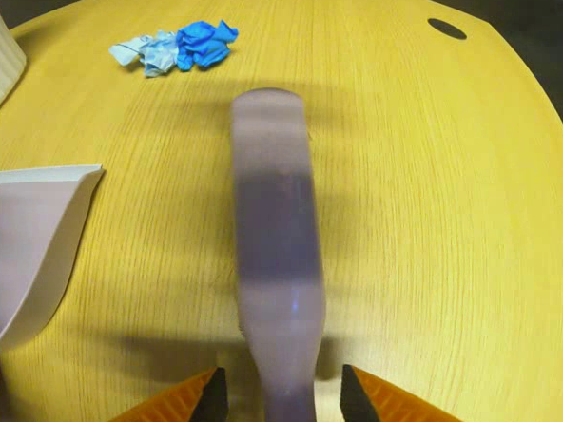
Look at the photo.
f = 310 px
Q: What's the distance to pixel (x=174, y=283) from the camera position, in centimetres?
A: 14.5 centimetres from the camera.
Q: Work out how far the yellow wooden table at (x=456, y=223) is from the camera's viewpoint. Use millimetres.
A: Approximately 162 millimetres.
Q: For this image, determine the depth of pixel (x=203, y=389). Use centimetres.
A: I'd estimate 10.1 centimetres.
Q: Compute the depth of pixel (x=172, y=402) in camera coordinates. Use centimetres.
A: 8.8 centimetres or so.
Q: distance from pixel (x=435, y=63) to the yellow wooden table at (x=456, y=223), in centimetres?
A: Roughly 17.2 centimetres.
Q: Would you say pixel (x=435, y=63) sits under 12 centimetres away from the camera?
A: no
